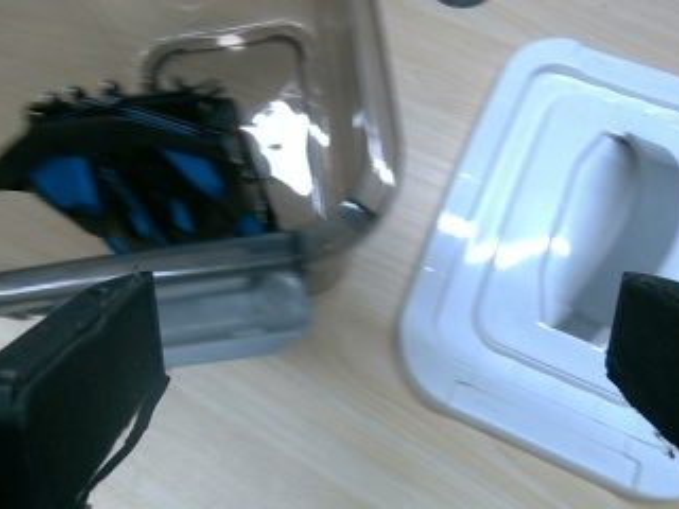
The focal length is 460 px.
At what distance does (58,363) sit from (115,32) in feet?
1.118

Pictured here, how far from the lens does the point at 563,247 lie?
0.254 meters

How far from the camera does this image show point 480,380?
0.770 ft

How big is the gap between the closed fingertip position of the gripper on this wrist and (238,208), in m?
0.063

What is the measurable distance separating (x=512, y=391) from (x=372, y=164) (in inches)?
6.14

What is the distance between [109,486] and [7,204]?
0.609 feet

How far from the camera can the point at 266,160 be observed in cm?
28.7

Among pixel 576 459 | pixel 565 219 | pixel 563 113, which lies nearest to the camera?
pixel 576 459

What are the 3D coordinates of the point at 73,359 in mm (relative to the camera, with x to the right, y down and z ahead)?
(-36, 14, 62)

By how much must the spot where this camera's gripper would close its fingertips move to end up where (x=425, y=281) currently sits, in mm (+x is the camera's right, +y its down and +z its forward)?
(37, 8, 138)

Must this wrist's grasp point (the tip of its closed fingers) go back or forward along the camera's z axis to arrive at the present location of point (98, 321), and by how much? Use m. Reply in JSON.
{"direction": "back", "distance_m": 0.044}

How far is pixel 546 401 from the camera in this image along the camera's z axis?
0.231 metres

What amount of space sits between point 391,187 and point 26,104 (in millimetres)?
301

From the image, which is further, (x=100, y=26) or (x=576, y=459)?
(x=100, y=26)

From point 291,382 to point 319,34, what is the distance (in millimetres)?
230

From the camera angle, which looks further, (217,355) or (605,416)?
(605,416)

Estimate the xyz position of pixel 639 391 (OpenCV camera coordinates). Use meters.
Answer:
(0.052, 0.024, 0.079)

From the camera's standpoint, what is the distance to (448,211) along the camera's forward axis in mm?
262

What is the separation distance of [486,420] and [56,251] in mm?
265

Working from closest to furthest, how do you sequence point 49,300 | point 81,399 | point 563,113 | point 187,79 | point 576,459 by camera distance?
point 81,399
point 49,300
point 576,459
point 563,113
point 187,79

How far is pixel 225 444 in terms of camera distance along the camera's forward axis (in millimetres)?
240

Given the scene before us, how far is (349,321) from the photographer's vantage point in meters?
0.255

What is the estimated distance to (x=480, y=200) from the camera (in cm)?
26.4

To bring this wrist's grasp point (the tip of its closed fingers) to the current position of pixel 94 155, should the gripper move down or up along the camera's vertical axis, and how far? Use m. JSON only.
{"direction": "up", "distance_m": 0.036}

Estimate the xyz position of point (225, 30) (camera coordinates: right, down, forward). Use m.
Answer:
(-0.079, -0.155, 0.319)

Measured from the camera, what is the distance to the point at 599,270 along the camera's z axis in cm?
22.2
